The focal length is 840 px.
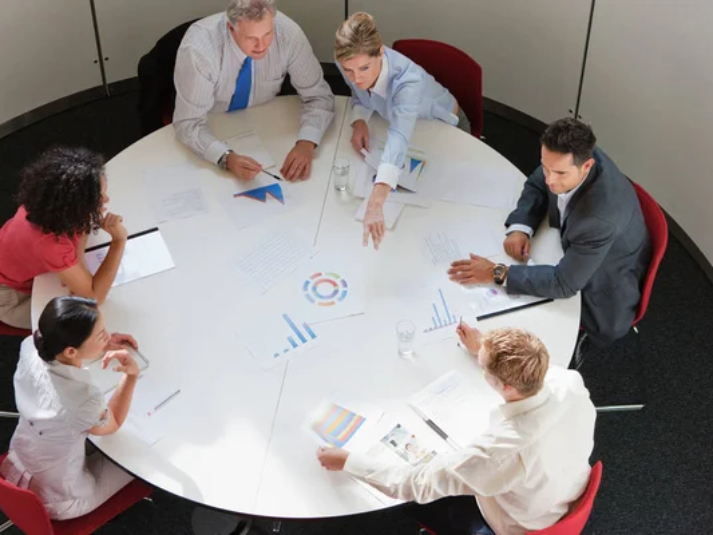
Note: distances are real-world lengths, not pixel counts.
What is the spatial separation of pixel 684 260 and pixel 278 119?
227cm

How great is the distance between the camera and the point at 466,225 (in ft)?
11.2

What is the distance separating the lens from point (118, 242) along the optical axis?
313 cm

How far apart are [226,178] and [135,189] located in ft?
1.24

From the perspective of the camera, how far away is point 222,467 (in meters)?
2.62

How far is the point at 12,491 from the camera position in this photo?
8.18 feet

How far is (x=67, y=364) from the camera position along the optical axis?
2.61 metres

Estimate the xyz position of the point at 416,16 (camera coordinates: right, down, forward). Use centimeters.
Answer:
(36, -151, 510)

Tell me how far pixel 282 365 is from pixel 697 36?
265 centimetres

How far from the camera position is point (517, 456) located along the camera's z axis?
95.5 inches

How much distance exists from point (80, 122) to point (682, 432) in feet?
12.5

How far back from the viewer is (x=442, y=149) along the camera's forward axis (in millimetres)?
3741

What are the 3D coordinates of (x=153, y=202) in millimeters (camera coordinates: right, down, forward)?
(-831, -265, 3443)

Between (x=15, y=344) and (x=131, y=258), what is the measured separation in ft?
3.88

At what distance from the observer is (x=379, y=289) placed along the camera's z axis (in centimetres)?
315

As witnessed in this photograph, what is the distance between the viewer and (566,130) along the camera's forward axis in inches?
115

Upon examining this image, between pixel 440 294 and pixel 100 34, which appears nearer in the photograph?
pixel 440 294

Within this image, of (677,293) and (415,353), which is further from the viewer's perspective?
(677,293)

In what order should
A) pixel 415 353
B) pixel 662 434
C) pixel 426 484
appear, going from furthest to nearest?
1. pixel 662 434
2. pixel 415 353
3. pixel 426 484

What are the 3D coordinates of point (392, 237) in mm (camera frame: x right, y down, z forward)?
(143, -119, 3352)

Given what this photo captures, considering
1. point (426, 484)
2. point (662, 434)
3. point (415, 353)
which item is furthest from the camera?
point (662, 434)

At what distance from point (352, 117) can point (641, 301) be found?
59.3 inches

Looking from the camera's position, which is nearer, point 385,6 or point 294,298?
point 294,298
